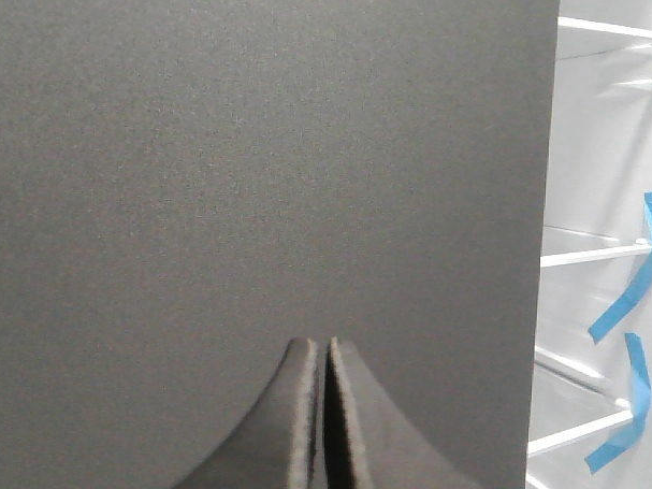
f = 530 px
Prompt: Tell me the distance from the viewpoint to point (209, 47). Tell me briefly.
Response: Relative to the camera, point (209, 47) sits at a depth of 29.9 cm.

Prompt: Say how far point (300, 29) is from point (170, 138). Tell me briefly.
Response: distance from point (300, 29) to point (170, 138) is roughly 10.5 cm

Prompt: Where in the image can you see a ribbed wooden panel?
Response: I don't see the ribbed wooden panel anywhere in the frame.

